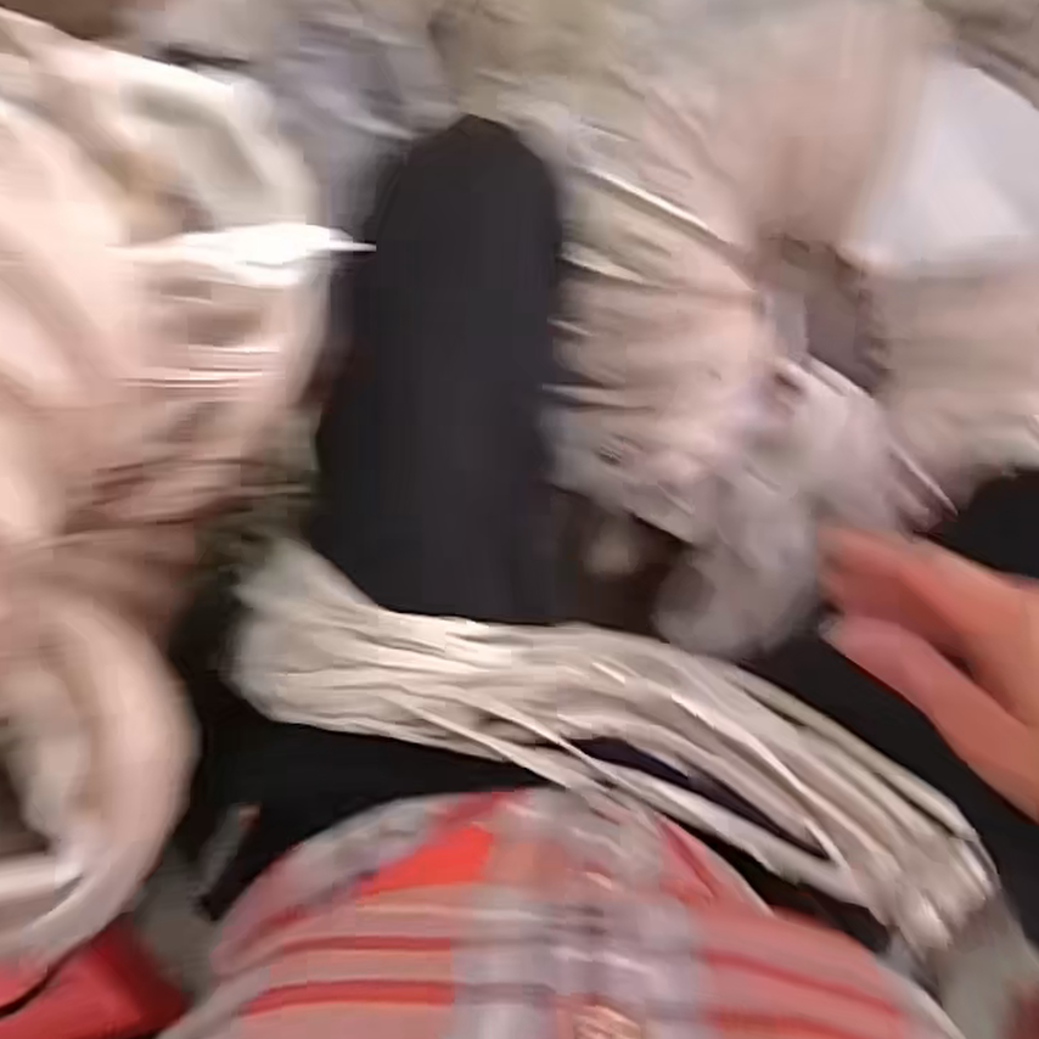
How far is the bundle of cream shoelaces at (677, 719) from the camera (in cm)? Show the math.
Edges: (239, 599), (995, 873)
True size ≈ 41.1 cm
Apparent size = √((995 - 239)² + (873 - 599)²) = 804 px
Focal length ≈ 850 px
Distance from the camera = focal length × true size / apparent size = 850 × 41.1 / 804 = 43.5 cm
